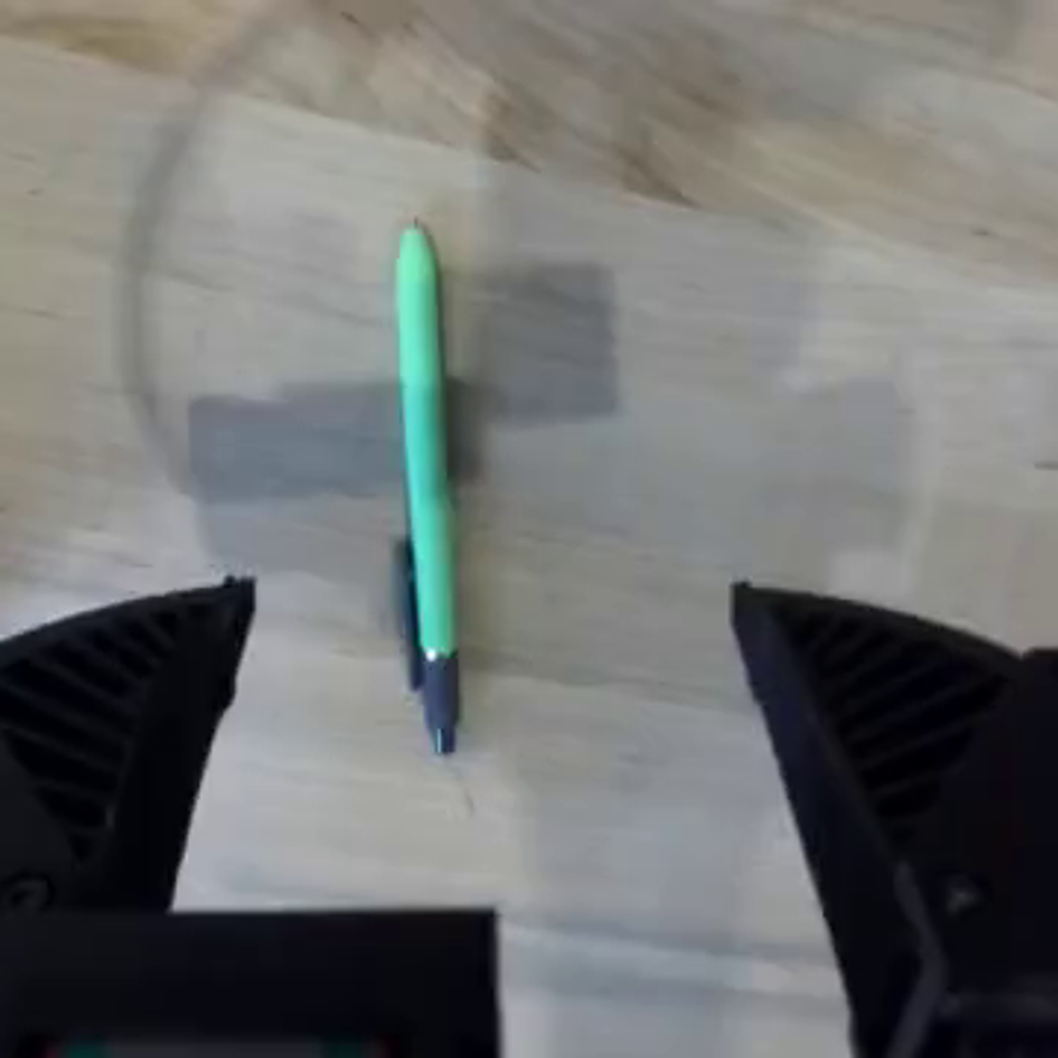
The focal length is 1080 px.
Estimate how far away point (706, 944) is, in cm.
35.2
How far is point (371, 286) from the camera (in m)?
0.27
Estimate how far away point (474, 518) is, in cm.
29.4
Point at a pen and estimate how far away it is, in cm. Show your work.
Pixel: (427, 474)
Endpoints: (420, 227), (431, 741)
Apparent size = √((431 − 420)² + (741 − 227)²) = 514 px
Physical size ≈ 14.3 cm
Distance = focal length × physical size ÷ apparent size = 1080 × 14.3 ÷ 514 = 30.0 cm
